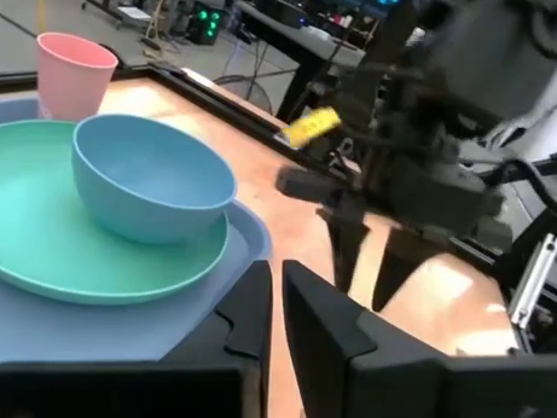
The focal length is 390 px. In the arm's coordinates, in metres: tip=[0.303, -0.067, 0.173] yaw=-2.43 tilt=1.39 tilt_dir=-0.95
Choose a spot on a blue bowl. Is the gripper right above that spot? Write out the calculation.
Blue bowl: pixel (151, 175)
Spot straight below the gripper: below the picture
Error right in the picture: about -0.040 m
Error up in the picture: about 0.276 m
Picture right, in the arm's axes = (cos(yaw), sin(yaw)) = (cos(-2.43), sin(-2.43)) = (-0.757, -0.653)
Picture up, in the arm's axes = (-sin(yaw), cos(yaw)) = (0.653, -0.757)
Move = error right * picture right + error up * picture up = -0.040 * (-0.757, -0.653) + 0.276 * (0.653, -0.757) = (0.211, -0.183) m
Goal = tip + move = (0.303, -0.067) + (0.211, -0.183) = (0.514, -0.250) m
Distance to move = sqrt(0.211^2 + (-0.183)^2) = 0.279 m
Lined up (within 0.02 m)? 0.279 >= 0.02, so no
